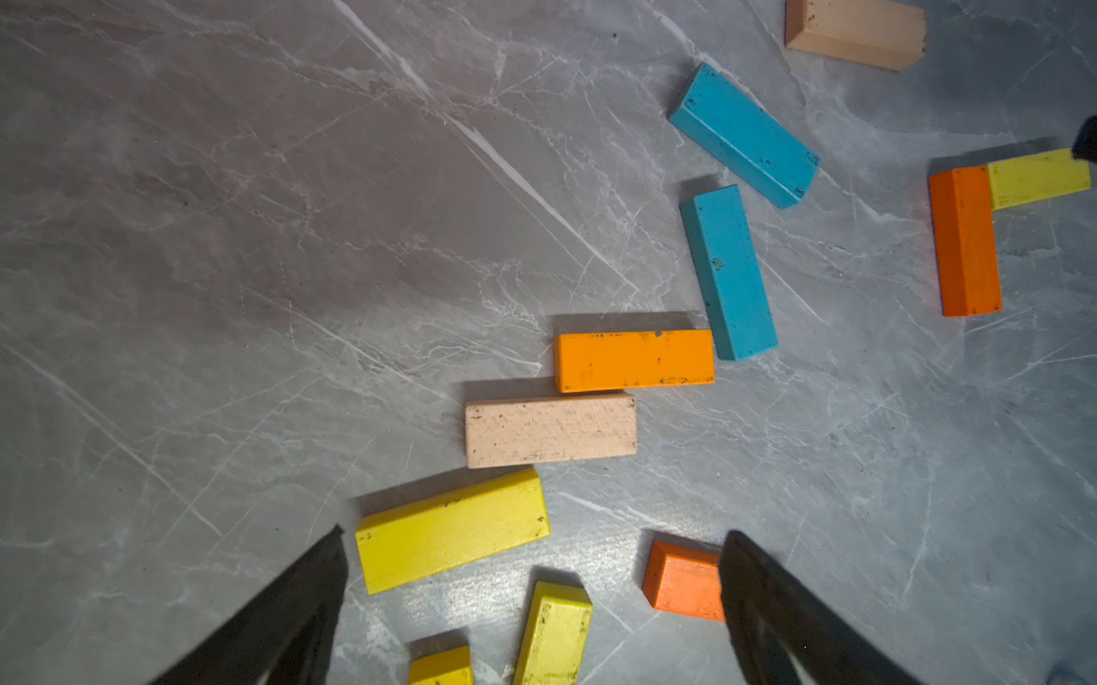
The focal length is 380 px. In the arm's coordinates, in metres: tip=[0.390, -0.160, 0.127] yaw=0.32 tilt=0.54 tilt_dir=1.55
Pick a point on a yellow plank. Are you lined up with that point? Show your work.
Yellow plank: at (557, 624)
Spot straight below the gripper: (499, 456)
Error right in the image ~ 0.030 m
Error up in the image ~ -0.079 m
Image right, in the arm's axes = (cos(yaw), sin(yaw)) = (cos(0.32), sin(0.32)) = (0.949, 0.315)
Image up, in the arm's axes = (-sin(yaw), cos(yaw)) = (-0.315, 0.949)
Move = error right * image right + error up * image up = 0.030 * (0.949, 0.315) + (-0.079) * (-0.315, 0.949) = (0.053, -0.066) m
New position = tip + move = (0.390, -0.160) + (0.053, -0.066) = (0.443, -0.226) m
Distance to move = sqrt(0.053**2 + (-0.066)**2) = 0.085 m
Lined up (within 0.02 m)? 0.085 >= 0.02, so no
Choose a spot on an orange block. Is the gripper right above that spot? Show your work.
Orange block: at (965, 250)
Spot straight below the gripper: (499, 456)
Error right in the image ~ 0.298 m
Error up in the image ~ 0.107 m
Image right, in the arm's axes = (cos(yaw), sin(yaw)) = (cos(0.32), sin(0.32)) = (0.949, 0.315)
Image up, in the arm's axes = (-sin(yaw), cos(yaw)) = (-0.315, 0.949)
Move = error right * image right + error up * image up = 0.298 * (0.949, 0.315) + 0.107 * (-0.315, 0.949) = (0.249, 0.195) m
New position = tip + move = (0.390, -0.160) + (0.249, 0.195) = (0.639, 0.035) m
Distance to move = sqrt(0.249**2 + 0.195**2) = 0.316 m
Lined up (within 0.02 m)? 0.316 >= 0.02, so no
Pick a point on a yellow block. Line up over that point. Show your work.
Yellow block: at (420, 538)
Spot straight below the gripper: (499, 456)
Error right in the image ~ -0.036 m
Error up in the image ~ -0.033 m
Image right, in the arm's axes = (cos(yaw), sin(yaw)) = (cos(0.32), sin(0.32)) = (0.949, 0.315)
Image up, in the arm's axes = (-sin(yaw), cos(yaw)) = (-0.315, 0.949)
Move = error right * image right + error up * image up = -0.036 * (0.949, 0.315) + (-0.033) * (-0.315, 0.949) = (-0.024, -0.043) m
New position = tip + move = (0.390, -0.160) + (-0.024, -0.043) = (0.366, -0.203) m
Distance to move = sqrt((-0.024)**2 + (-0.043)**2) = 0.049 m
Lined up to begin with (within 0.02 m)? 0.049 >= 0.02, so no
